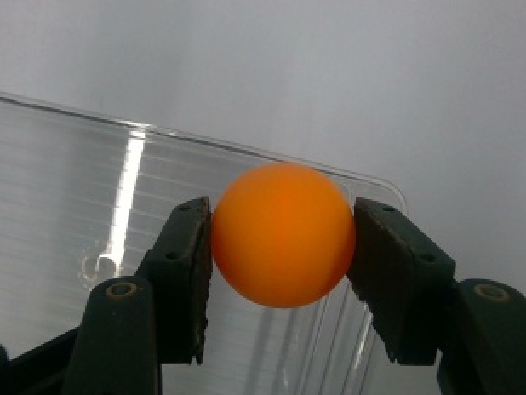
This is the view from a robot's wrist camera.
### What would you say the width of the orange ball is?
0.035 m

### What's the camera's distance to the orange ball?
0.081 m

